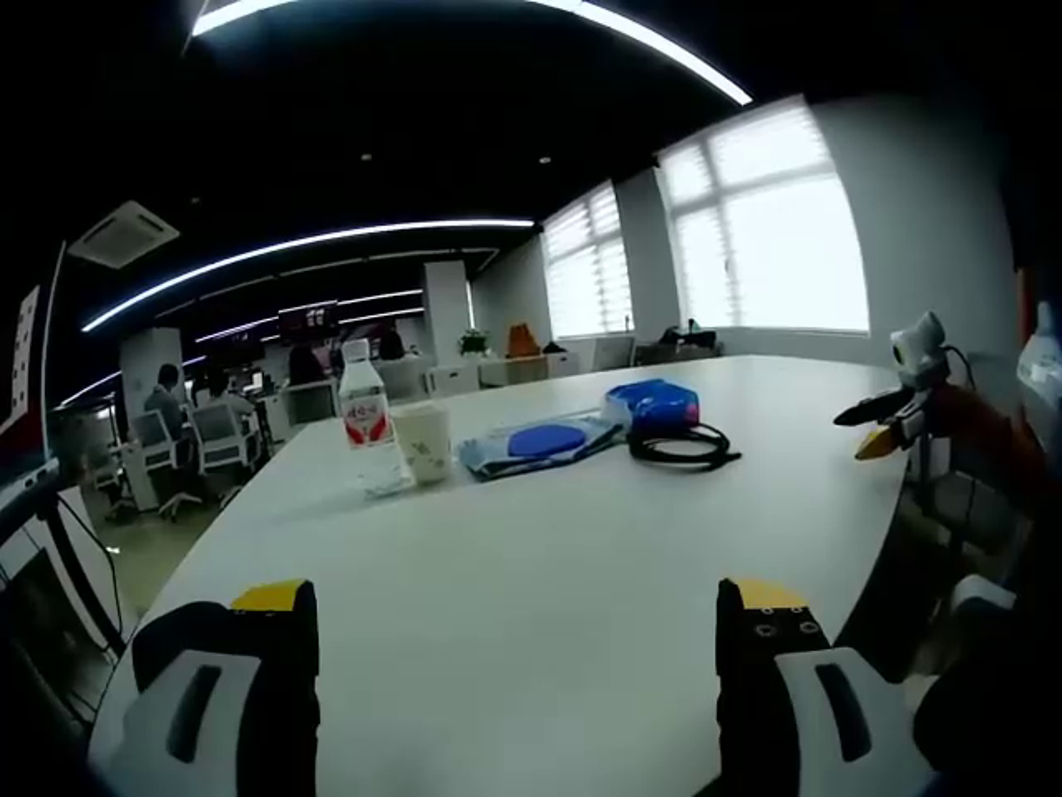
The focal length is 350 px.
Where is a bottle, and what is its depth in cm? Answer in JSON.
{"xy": [362, 399], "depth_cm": 35.4}
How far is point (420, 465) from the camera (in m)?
0.399
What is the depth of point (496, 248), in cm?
543.6
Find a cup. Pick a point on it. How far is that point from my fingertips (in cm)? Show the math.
Where the fingertips would meet: pixel (518, 556), depth ≈ 12.4 cm
Cup: pixel (422, 424), depth ≈ 39.3 cm
Ahead = object depth - fingertip depth = 39.3 - 12.4 = 26.9 cm
Right of the fingertips ≈ -11.6 cm
Down from the fingertips ≈ -4.6 cm
Total distance = √(ahead² + right² + down²) = √(26.9² + (-11.6)² + (-4.6)²) = 29.7 cm
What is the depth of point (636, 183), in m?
2.936
